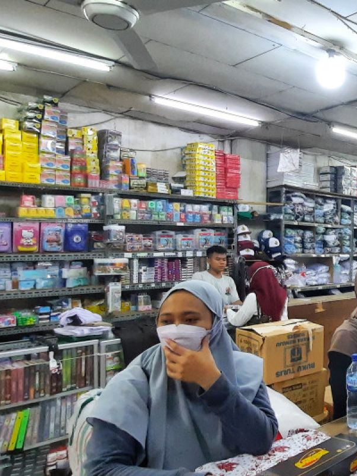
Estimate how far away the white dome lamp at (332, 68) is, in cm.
409.0
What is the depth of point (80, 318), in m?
3.711
